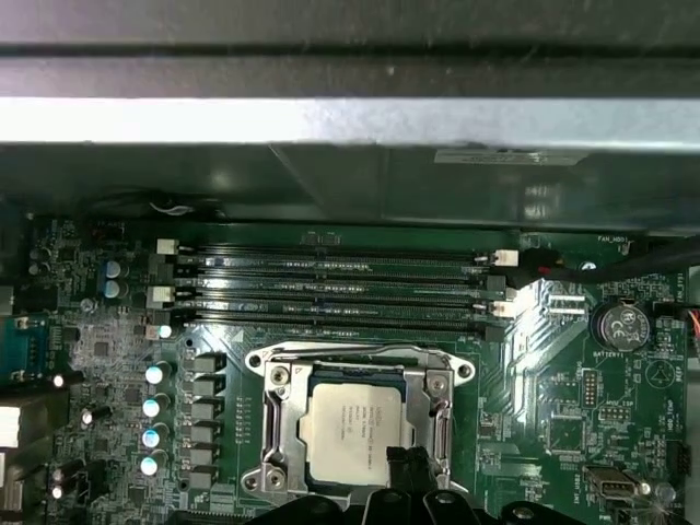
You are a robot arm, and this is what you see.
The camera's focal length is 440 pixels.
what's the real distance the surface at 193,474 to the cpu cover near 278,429 4.4cm
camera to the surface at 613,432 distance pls 18.8cm
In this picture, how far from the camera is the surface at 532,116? 4.7cm
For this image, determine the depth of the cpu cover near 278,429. 19.2cm
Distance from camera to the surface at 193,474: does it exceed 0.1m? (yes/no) yes
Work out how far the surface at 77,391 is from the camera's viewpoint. 20.4cm
